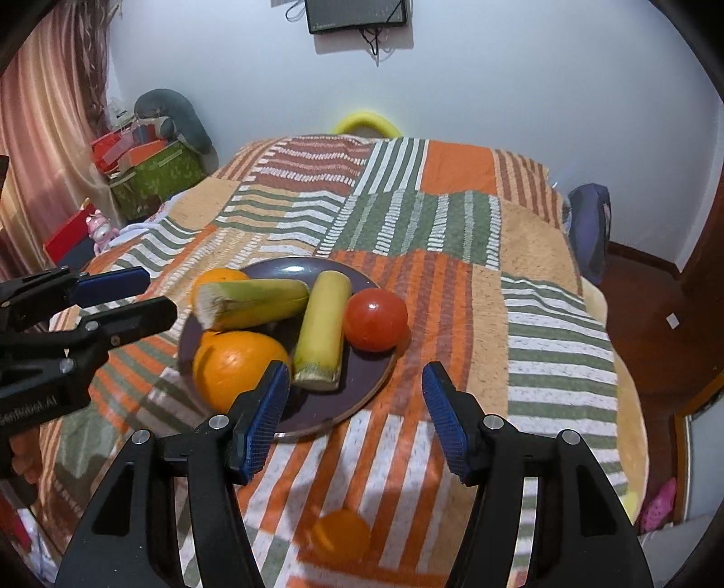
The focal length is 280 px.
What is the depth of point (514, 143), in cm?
93.0
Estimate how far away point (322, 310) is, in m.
0.221
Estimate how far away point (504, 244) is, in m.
0.293
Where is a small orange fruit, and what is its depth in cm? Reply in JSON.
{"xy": [340, 536], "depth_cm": 11.6}
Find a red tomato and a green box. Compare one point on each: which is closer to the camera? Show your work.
Red tomato: at (377, 319), depth ≈ 19.6 cm
Green box: at (154, 176), depth ≈ 106.8 cm
Depths: 19.6 < 106.8
Answer: red tomato
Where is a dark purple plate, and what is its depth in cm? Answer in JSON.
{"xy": [362, 385], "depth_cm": 19.4}
